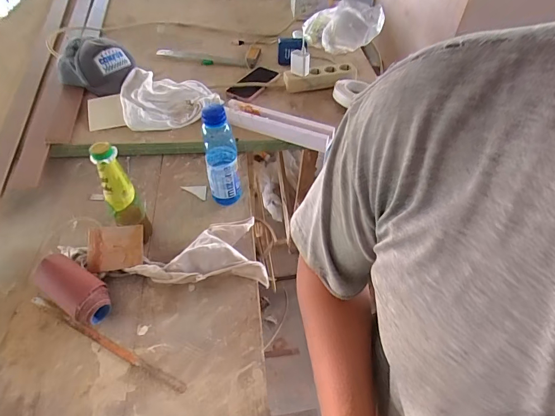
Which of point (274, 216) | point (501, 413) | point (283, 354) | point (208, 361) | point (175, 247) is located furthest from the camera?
point (274, 216)

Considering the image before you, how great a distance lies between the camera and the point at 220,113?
610 mm

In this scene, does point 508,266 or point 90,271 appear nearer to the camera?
point 508,266

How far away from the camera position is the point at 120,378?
1.718 ft

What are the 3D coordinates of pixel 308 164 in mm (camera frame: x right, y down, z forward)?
(109, -152, 1265)

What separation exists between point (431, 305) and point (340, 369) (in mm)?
170

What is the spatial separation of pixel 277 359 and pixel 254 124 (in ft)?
2.929

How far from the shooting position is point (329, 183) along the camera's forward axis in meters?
0.308

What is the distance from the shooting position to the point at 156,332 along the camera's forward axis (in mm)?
573

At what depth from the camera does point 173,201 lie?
0.745 metres

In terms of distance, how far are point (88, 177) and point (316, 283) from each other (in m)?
0.605

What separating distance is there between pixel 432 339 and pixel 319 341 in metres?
0.171

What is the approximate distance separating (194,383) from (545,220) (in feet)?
1.626

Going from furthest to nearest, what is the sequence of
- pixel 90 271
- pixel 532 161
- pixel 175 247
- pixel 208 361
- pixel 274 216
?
pixel 274 216 > pixel 175 247 > pixel 90 271 > pixel 208 361 > pixel 532 161

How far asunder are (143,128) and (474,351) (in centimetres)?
82.0

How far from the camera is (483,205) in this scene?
0.199 metres

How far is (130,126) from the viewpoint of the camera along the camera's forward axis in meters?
0.853

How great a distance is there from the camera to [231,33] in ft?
4.054

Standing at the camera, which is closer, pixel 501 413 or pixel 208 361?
pixel 501 413

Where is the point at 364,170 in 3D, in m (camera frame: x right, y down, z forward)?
(0.061, -0.026, 0.255)

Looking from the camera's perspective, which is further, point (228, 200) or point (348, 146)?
point (228, 200)

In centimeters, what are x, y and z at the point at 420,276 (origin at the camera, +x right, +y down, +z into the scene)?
(9.0, 4.3, 22.7)

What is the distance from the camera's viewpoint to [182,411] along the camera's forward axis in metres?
0.495
